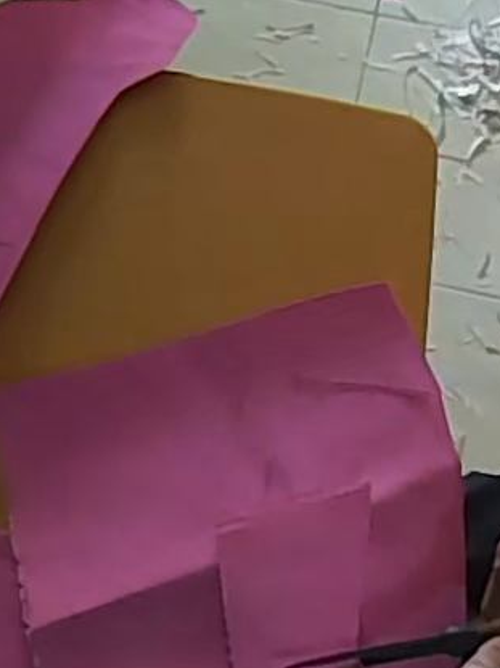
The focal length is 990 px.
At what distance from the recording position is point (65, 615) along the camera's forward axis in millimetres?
564

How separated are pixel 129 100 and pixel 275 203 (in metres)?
0.12

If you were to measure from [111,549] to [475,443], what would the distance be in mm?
877

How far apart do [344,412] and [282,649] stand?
150 mm

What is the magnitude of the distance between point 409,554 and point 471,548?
415mm

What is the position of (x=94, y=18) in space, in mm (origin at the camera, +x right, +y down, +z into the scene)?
(-111, -222, 707)

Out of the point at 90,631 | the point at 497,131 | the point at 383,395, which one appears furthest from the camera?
the point at 497,131

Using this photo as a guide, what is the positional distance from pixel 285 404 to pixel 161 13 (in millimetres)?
293

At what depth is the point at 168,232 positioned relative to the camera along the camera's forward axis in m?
0.66

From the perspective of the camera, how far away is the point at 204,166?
0.67 metres

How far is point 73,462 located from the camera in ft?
1.97

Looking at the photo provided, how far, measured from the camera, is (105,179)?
2.160 feet

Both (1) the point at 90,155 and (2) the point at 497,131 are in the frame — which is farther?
(2) the point at 497,131

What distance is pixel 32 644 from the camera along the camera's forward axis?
0.56 meters

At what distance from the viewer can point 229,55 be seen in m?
1.53

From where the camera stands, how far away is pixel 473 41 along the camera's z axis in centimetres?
156.4

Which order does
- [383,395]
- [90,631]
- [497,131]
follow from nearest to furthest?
[90,631] < [383,395] < [497,131]

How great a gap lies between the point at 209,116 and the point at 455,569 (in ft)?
1.10

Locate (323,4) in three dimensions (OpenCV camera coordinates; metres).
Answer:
(0.111, -0.504, 1.573)

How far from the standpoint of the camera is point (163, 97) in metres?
0.68

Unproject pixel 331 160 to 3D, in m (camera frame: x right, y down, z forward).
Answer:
(0.054, -0.115, 0.675)

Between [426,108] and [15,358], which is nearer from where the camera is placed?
[15,358]

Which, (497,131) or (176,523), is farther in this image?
(497,131)
